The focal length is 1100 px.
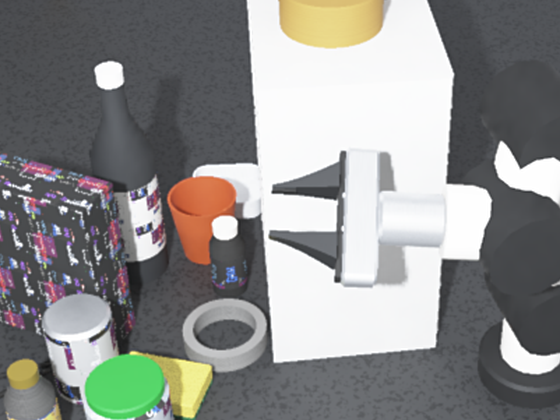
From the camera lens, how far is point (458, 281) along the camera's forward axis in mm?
1418

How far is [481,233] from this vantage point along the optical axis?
3.323 feet

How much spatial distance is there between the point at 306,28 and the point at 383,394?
43.6 centimetres

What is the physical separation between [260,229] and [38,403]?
44.8 centimetres

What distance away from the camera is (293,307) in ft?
4.165

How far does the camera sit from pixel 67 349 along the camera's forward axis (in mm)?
1229

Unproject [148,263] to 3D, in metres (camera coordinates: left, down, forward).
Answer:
(0.166, 0.067, 1.427)

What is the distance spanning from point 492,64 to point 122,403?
97.7cm

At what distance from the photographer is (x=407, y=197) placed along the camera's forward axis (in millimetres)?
1032

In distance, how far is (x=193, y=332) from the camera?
4.413ft

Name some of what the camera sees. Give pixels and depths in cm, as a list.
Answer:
- bottle (228, 258): 137.4 cm
- jar (130, 417): 113.6 cm

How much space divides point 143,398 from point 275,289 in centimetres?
20.0

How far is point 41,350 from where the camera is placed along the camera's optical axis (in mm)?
1359

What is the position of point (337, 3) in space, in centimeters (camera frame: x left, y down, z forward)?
(-5.8, -21.2, 112.0)

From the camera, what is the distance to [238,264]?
138.5 centimetres
